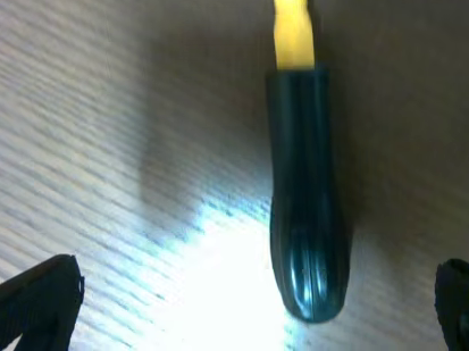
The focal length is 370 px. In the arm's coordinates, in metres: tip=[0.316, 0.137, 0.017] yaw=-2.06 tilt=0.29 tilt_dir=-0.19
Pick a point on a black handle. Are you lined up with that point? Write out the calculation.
Black handle: at (308, 215)
Spot straight below the gripper: (264, 233)
Error right in the image ≈ 0.014 m
Error up in the image ≈ 0.013 m
Image right, in the arm's axes = (cos(yaw), sin(yaw)) = (cos(-2.06), sin(-2.06)) = (-0.470, -0.883)
Image up, in the arm's axes = (-sin(yaw), cos(yaw)) = (0.883, -0.470)
Move = error right * image right + error up * image up = 0.014 * (-0.470, -0.883) + 0.013 * (0.883, -0.470) = (0.005, -0.018) m
Goal = tip + move = (0.316, 0.137) + (0.005, -0.018) = (0.321, 0.119) m
Length of the move = sqrt(0.005^2 + (-0.018)^2) = 0.019 m
Lined up (within 0.02 m)? 0.019 < 0.02, so yes
